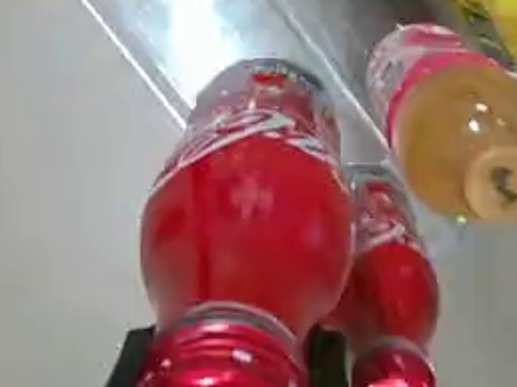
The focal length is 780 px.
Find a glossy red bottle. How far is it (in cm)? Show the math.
Pixel: (247, 215)
Endpoints: (147, 284), (337, 299)
Span in the image = √((337 - 147)² + (299 - 284)²) = 191 px
Actual span ≈ 4.0 cm
Depth = focal length · actual span / span in the image = 780 · 4.0 / 191 = 16.3 cm
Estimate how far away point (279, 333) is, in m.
0.125
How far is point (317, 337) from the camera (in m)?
0.144
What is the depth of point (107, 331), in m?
0.615
